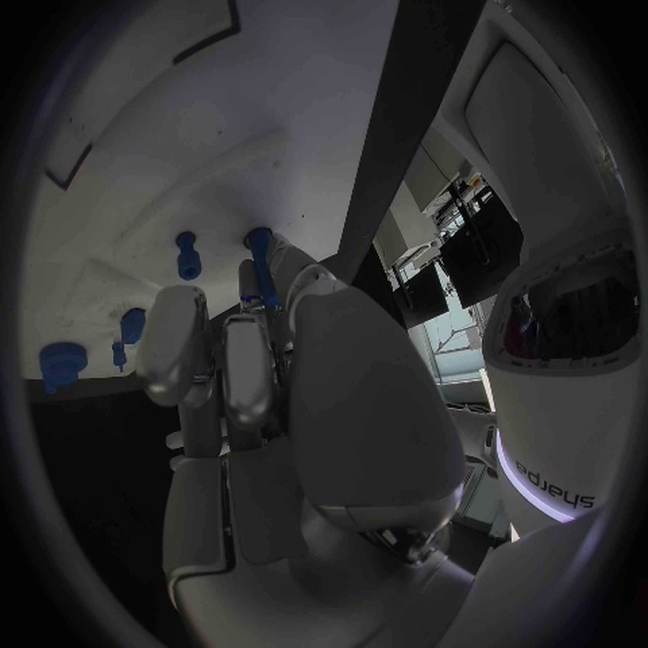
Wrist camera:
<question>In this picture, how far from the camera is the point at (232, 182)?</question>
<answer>Around 7.7 centimeters.</answer>
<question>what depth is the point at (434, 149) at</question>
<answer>Its depth is about 62.3 centimeters.</answer>
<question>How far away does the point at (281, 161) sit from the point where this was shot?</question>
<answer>Approximately 8.3 centimeters.</answer>
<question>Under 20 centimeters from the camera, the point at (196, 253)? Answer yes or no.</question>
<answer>yes</answer>
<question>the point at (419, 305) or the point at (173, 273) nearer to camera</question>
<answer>Closer: the point at (173, 273)</answer>
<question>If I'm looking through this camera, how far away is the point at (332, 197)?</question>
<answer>That's 13.4 centimeters.</answer>
